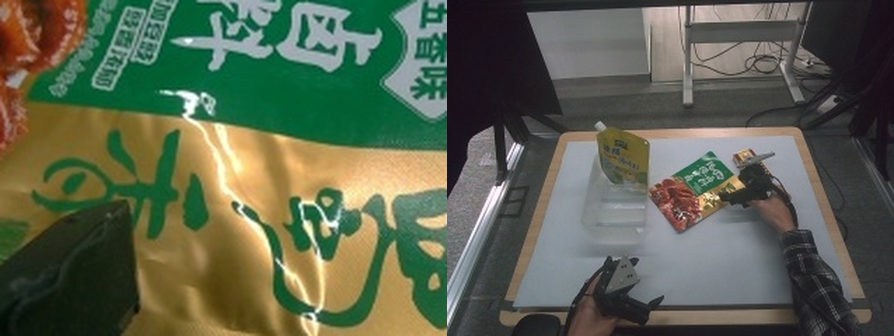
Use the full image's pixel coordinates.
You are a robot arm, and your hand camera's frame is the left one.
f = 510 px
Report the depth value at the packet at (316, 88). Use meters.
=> Maybe 0.121 meters.
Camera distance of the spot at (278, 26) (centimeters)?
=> Somewhere near 13.2 centimeters.
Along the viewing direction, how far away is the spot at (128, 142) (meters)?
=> Depth: 0.126 meters.
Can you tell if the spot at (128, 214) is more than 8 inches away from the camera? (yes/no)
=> no
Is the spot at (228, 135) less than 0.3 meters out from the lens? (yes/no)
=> yes
